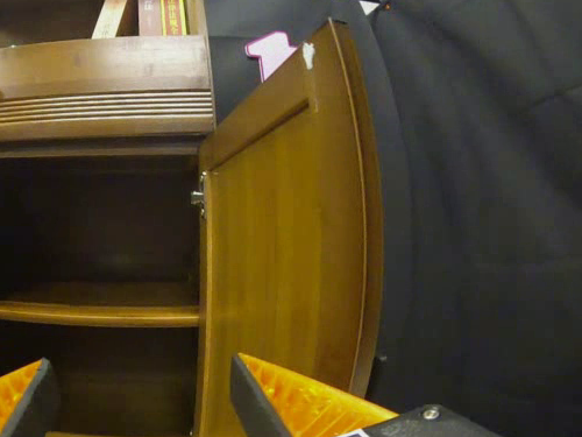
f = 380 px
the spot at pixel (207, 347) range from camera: 380 millimetres
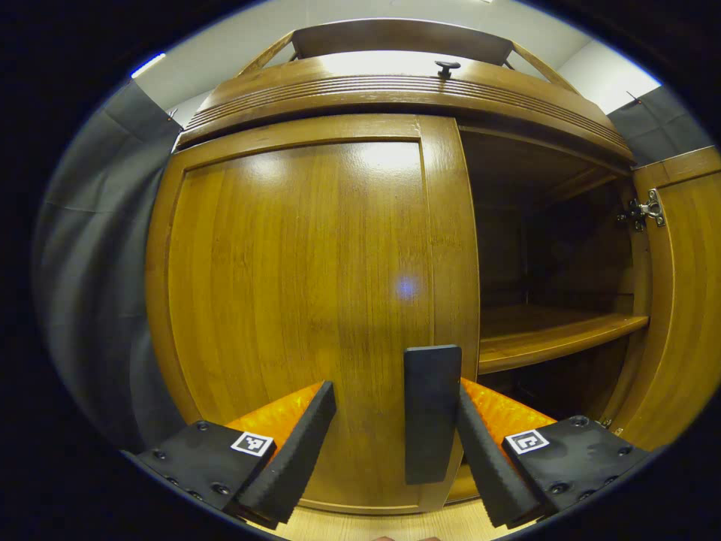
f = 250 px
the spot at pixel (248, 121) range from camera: 161 millimetres
